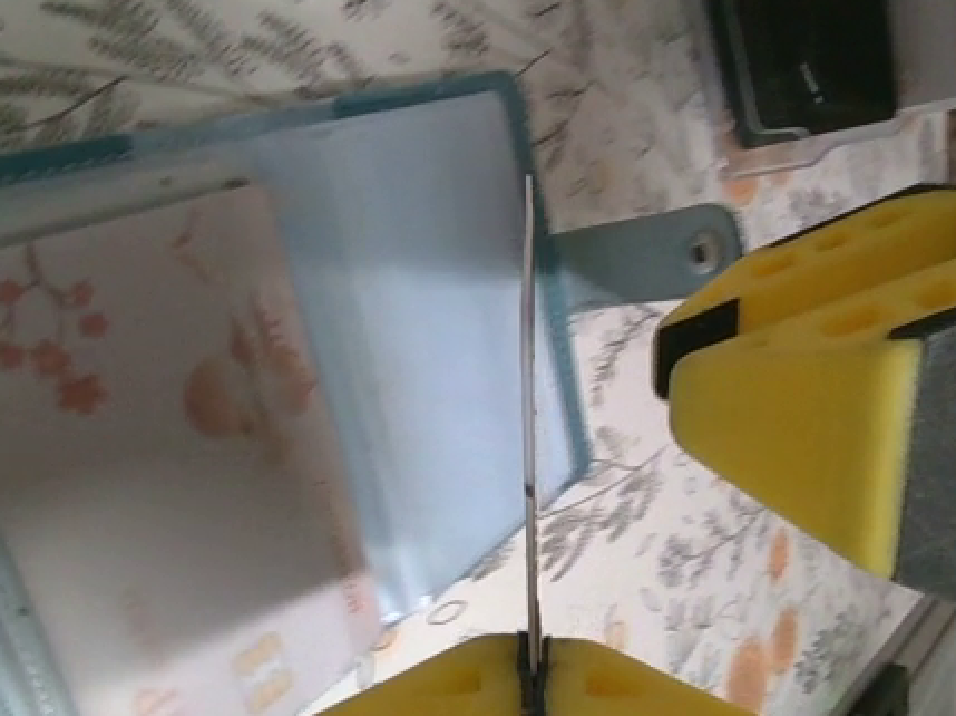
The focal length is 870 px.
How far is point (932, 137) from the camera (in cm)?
55.1
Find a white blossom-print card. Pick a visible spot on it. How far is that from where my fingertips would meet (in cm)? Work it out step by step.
Where the fingertips would meet: at (532, 683), depth: about 9.4 cm
White blossom-print card: at (123, 369), depth: about 12.2 cm
Forward = object depth - fingertip depth = 12.2 - 9.4 = 2.8 cm
Right of the fingertips: about -5.7 cm
Down from the fingertips: about -3.4 cm
Total distance = sqrt(forward^2 + right^2 + down^2) = sqrt(2.8^2 + (-5.7)^2 + (-3.4)^2) = 7.2 cm
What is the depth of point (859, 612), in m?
0.44
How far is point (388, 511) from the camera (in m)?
0.17
